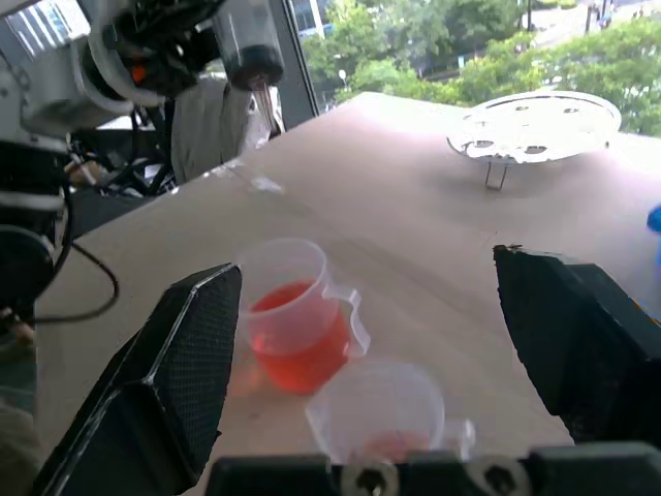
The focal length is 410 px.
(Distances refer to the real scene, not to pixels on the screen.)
**Question:** How far are point 224,21 and point 577,297 from each other?
**Answer:** 11 in.

**Question:** What's the camera depth reading for point 113,94?
**Answer:** 12 in.

**Question:** How far does point 577,297 lie from the point of view of this shot?
**Answer:** 3 in.

**Question:** Next: point 224,21 or point 180,192, which is closer to the camera?
**Answer:** Point 224,21.

